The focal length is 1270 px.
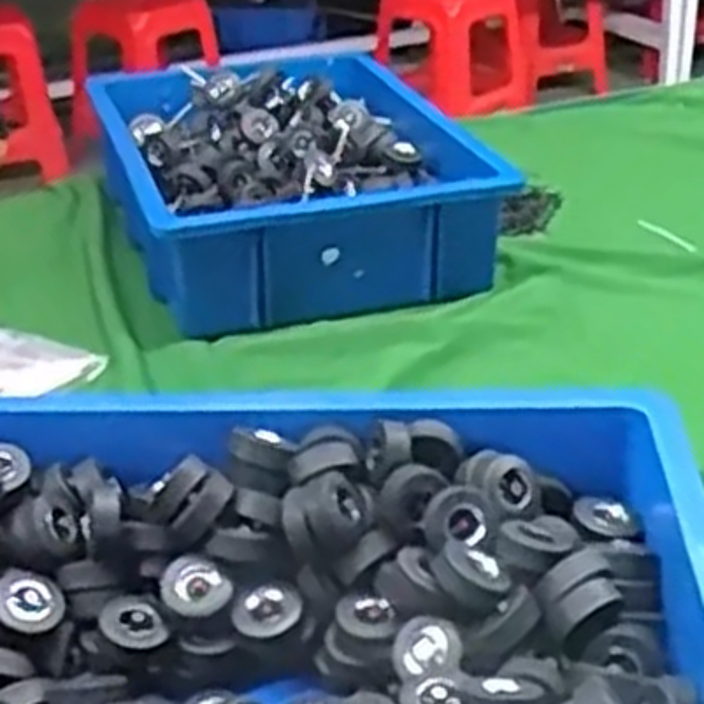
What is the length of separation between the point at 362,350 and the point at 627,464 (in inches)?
12.80

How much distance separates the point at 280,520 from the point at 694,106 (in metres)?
0.965

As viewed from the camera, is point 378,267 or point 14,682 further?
point 378,267

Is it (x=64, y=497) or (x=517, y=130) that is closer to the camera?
(x=64, y=497)

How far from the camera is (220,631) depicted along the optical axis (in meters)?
0.649

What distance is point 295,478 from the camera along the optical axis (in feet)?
2.165

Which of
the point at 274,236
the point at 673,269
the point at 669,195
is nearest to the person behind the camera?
the point at 274,236

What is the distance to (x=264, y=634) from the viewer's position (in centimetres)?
64.8

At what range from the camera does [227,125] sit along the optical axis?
3.797 feet

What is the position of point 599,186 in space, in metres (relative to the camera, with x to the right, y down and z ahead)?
(0.250, -0.166, 1.266)

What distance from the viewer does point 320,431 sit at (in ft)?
2.260

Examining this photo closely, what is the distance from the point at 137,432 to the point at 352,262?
0.335 meters

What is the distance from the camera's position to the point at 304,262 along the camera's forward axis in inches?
38.87

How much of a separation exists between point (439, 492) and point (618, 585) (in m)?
0.099

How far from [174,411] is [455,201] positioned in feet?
1.222

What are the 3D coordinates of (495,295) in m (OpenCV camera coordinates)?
(0.120, -0.047, 1.056)

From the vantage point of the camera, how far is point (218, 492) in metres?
0.661

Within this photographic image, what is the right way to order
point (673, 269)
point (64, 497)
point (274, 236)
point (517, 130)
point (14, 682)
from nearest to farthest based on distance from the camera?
point (14, 682) → point (64, 497) → point (274, 236) → point (673, 269) → point (517, 130)

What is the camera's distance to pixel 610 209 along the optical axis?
1.212 m

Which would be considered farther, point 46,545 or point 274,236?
point 274,236

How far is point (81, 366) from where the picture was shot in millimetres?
957

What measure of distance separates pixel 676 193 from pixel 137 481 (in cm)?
71.4

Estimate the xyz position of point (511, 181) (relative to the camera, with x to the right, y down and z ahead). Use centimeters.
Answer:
(12.8, -13.6, 100.6)
